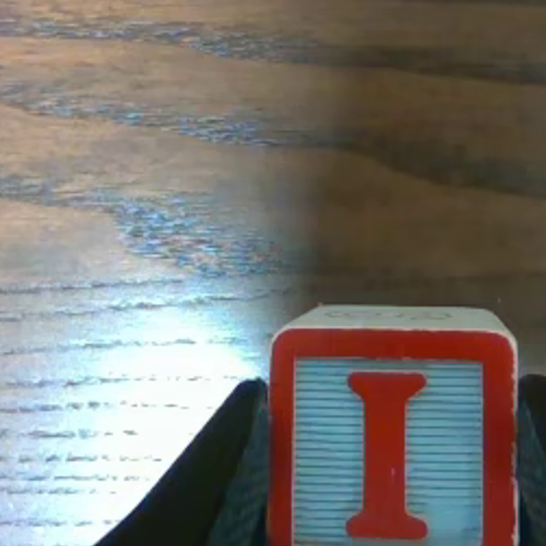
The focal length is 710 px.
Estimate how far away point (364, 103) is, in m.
0.112
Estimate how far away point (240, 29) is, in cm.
11.2
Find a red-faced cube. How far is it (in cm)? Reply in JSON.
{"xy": [394, 377], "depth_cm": 8.4}
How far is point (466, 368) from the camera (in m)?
0.084
